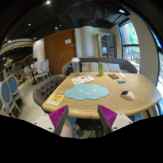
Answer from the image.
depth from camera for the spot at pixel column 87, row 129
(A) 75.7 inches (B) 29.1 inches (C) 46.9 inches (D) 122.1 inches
B
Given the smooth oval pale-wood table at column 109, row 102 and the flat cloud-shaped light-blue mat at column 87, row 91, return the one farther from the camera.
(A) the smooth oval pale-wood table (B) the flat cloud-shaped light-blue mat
B
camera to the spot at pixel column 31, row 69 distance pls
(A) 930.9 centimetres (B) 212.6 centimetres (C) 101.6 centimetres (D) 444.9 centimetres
B
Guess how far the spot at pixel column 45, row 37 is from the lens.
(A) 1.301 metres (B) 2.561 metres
B
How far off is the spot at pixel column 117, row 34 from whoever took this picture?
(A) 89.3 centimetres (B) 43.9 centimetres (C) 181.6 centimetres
C
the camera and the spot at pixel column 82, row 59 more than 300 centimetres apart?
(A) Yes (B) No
B
